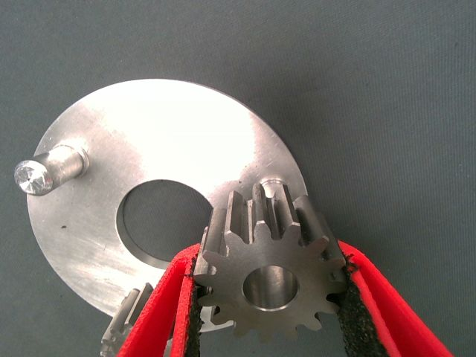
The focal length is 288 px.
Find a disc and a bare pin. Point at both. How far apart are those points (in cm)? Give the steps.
Disc: pixel (148, 142), depth ≈ 11.8 cm
Bare pin: pixel (48, 169), depth ≈ 10.1 cm
Difference across the image ≈ 3.3 cm
Depth difference = 11.8 - 10.1 = 1.7 cm
Total distance = sqrt(difference across the image^2 + depth difference^2) = sqrt(3.3^2 + 1.7^2) = 3.7 cm
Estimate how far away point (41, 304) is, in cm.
15.9
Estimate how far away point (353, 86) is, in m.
0.114
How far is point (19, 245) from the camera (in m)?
0.146
